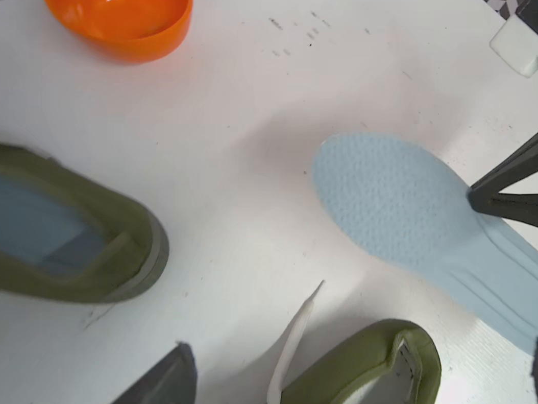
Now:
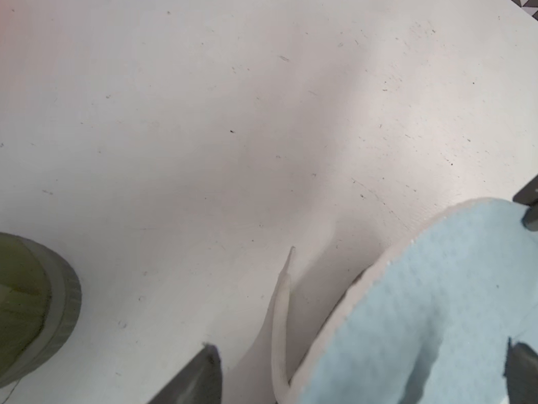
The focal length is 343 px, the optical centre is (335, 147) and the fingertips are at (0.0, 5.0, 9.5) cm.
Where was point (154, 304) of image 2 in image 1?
[209, 287]
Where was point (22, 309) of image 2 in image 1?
[132, 254]
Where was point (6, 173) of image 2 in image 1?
[153, 163]
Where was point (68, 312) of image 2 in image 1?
[155, 269]
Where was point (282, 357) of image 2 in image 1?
[284, 369]
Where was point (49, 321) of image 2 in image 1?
[143, 269]
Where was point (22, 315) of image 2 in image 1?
[131, 258]
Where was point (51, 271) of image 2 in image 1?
[155, 236]
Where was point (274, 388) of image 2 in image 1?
[268, 393]
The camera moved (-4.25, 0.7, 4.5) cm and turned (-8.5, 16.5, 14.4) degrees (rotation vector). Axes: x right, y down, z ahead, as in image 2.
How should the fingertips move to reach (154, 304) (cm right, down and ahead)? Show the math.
In image 1: (209, 287)
Lens distortion: small, but non-square pixels can throw off triangulation
Depth by eye ≈ 21.5 cm
Right of the camera ≈ -11.4 cm
Down from the camera ≈ 9.3 cm
Offset = (right, down, depth) − fingertips = (-11.4, 9.3, 21.5) − (0.0, 5.0, 9.5) = (-11.4, 4.3, 12.0) cm
Between the fingers? no
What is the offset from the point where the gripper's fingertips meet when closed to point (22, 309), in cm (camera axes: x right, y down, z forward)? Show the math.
In image 1: (132, 254)
Lens distortion: small, but non-square pixels can throw off triangulation
Depth by eye ≈ 14.2 cm
Right of the camera ≈ -13.1 cm
Down from the camera ≈ 6.3 cm
Offset = (right, down, depth) − fingertips = (-13.1, 6.3, 14.2) − (0.0, 5.0, 9.5) = (-13.1, 1.3, 4.7) cm
Between the fingers? no
